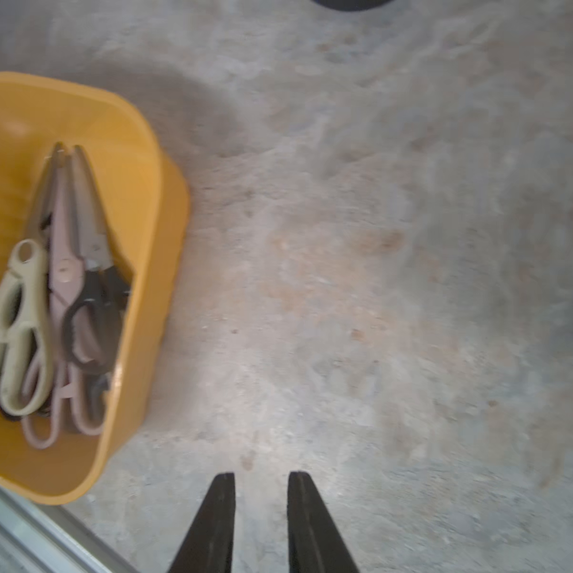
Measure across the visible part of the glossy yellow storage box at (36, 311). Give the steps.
True size ≈ 24.6 cm
Endpoints: (0, 484), (84, 86)
Size in the image = sqrt((84 - 0)^2 + (484 - 86)^2) = 407 px
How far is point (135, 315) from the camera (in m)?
0.188
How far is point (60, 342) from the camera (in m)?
0.240
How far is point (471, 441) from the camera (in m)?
0.209
